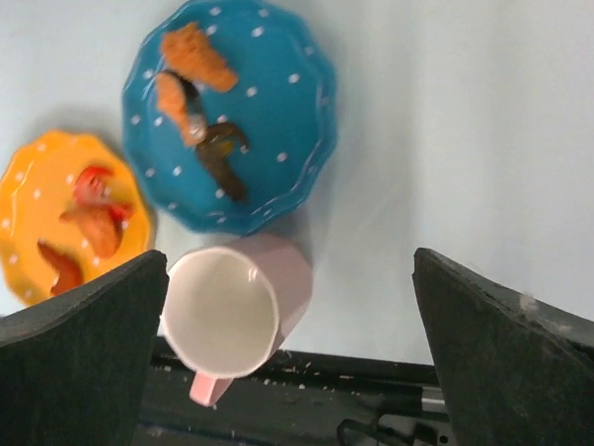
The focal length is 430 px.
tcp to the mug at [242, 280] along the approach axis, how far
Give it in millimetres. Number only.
94
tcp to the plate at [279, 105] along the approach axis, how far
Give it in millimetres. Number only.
203
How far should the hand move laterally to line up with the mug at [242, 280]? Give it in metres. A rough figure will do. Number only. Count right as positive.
-0.04
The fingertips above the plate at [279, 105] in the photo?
no
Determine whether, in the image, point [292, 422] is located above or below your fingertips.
below
